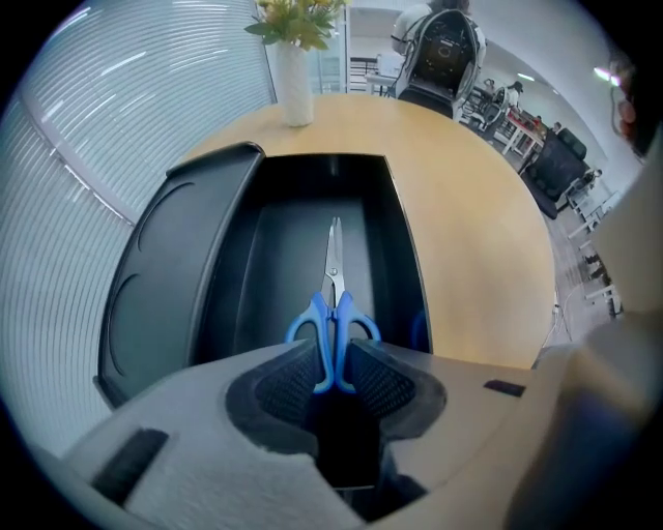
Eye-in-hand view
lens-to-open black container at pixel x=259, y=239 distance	16.1 cm
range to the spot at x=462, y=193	18.4 cm
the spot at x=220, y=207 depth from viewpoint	10.1 cm
